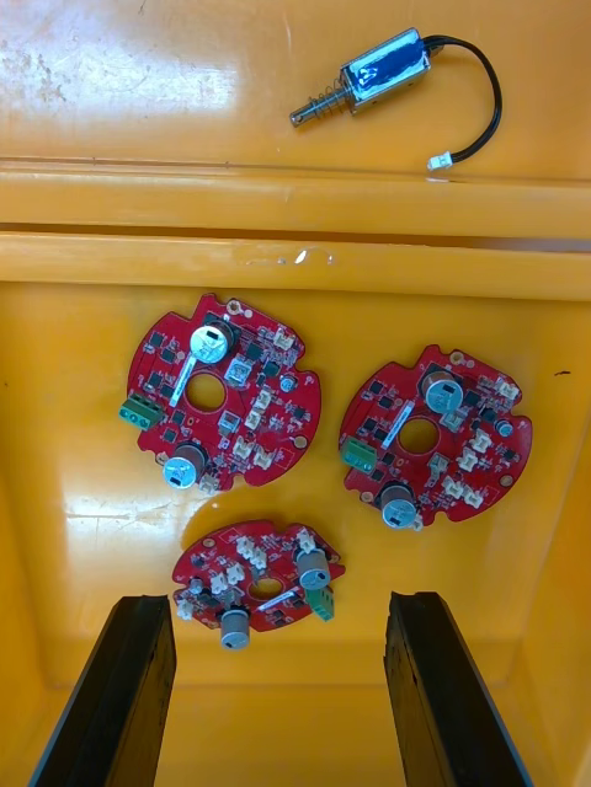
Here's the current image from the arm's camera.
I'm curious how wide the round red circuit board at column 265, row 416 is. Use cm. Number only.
9.0

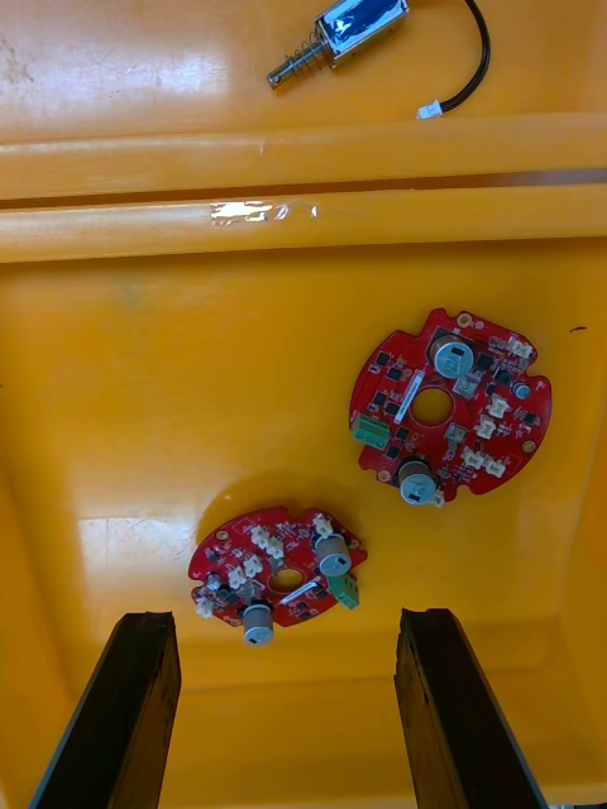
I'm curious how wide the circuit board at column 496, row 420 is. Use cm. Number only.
9.1

